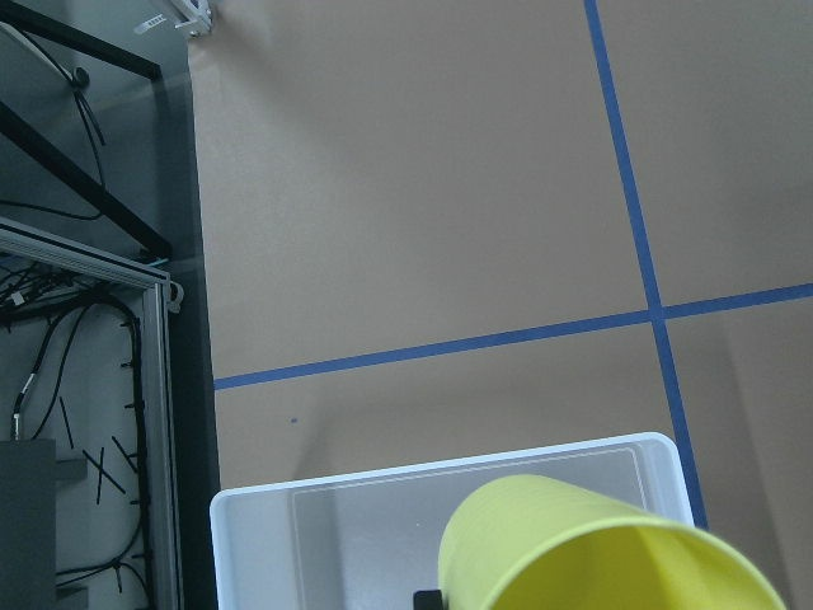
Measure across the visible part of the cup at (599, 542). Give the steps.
True size ~ 8.3 cm
Opposite edges: (441, 542), (724, 542)
Size in pixels = 724 - 441 = 283 px
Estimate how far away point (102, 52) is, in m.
1.485
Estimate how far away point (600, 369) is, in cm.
47.0
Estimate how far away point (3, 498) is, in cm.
121.7
